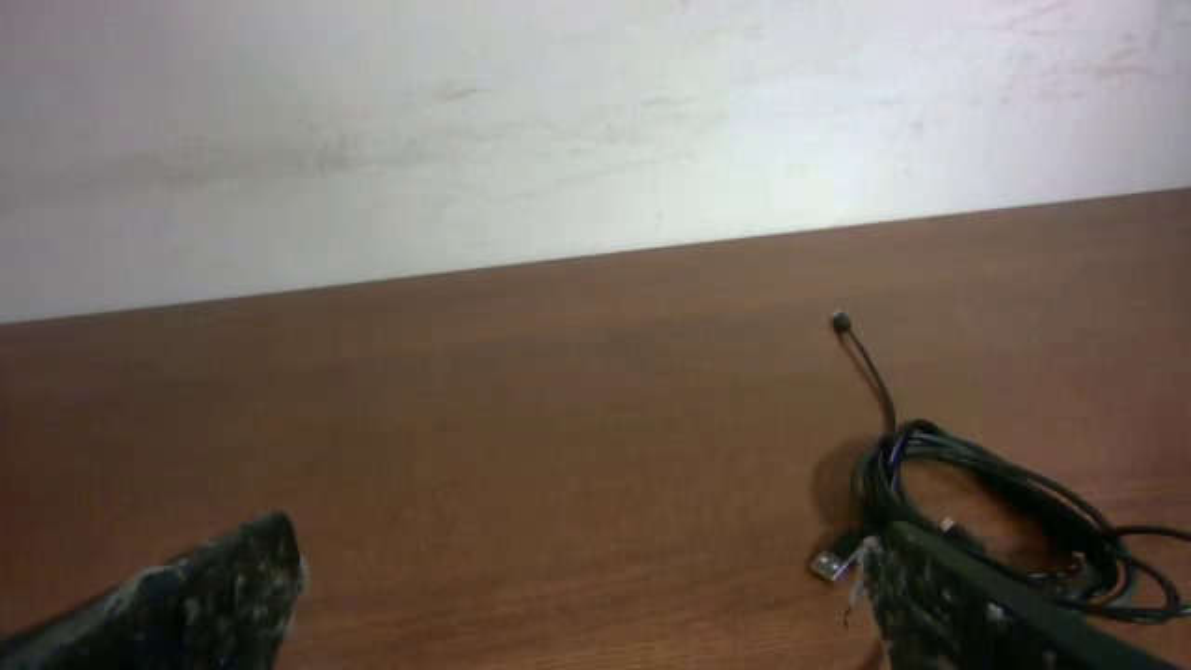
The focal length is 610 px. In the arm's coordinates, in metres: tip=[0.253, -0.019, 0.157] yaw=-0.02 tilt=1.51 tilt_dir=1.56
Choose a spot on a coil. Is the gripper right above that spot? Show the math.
Coil: pixel (996, 512)
Spot straight below the gripper: below the picture
Error right in the picture ≈ 0.188 m
Error up in the picture ≈ 0.154 m
Picture right, in the arm's axes = (cos(yaw), sin(yaw)) = (cos(-0.02), sin(-0.02)) = (1.000, -0.020)
Picture up, in the arm's axes = (-sin(yaw), cos(yaw)) = (0.020, 1.000)
Move = error right × picture right + error up × picture up = 0.188 × (1.000, -0.020) + 0.154 × (0.020, 1.000) = (0.191, 0.150) m
Target = tip + move = (0.253, -0.019) + (0.191, 0.150) = (0.444, 0.131) m
Length of the move = √(0.191² + 0.150²) = 0.243 m
Lined up (within 0.02 m)? 0.243 ≥ 0.02, so no
